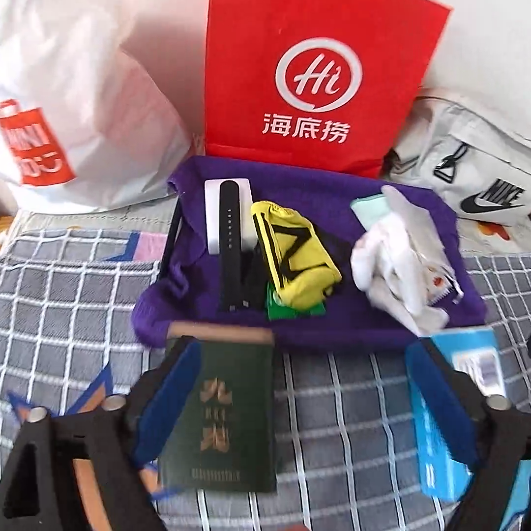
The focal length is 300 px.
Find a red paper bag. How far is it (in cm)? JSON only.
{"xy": [317, 56], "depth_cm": 24.1}
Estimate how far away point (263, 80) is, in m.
0.26
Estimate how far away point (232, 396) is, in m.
0.18
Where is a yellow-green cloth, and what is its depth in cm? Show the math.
Position in the image: (304, 274)
Endpoints: (260, 201), (319, 302)
Span in the image = √((319 - 260)² + (302 - 201)²) = 117 px
Actual span ≈ 11.3 cm
Distance = focal length × actual span / span in the image = 300 × 11.3 / 117 = 29.0 cm
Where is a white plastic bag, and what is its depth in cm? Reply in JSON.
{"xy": [85, 134], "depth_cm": 18.4}
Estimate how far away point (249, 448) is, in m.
0.16
